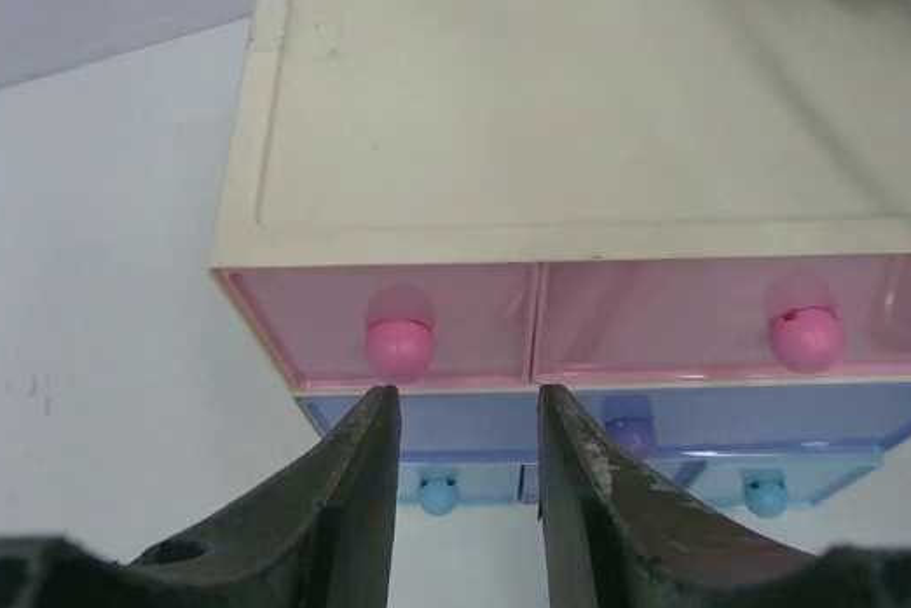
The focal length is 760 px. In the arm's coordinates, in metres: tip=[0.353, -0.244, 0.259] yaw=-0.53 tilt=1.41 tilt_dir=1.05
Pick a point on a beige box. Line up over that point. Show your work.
Beige box: pixel (704, 77)
Where the gripper would land: (481, 603)
Gap right in the image ~ 0.061 m
Gap up in the image ~ 0.091 m
Image right, in the arm's axes = (cos(yaw), sin(yaw)) = (cos(-0.53), sin(-0.53)) = (0.863, -0.506)
Image up, in the arm's axes = (-sin(yaw), cos(yaw)) = (0.506, 0.863)
Move = gap right * image right + gap up * image up = 0.061 * (0.863, -0.506) + 0.091 * (0.506, 0.863) = (0.099, 0.048) m
Goal = tip + move = (0.353, -0.244) + (0.099, 0.048) = (0.452, -0.196) m
Distance to move = sqrt(0.099**2 + 0.048**2) = 0.110 m
Lined up before moving (within 0.02 m)? 0.110 >= 0.02, so no
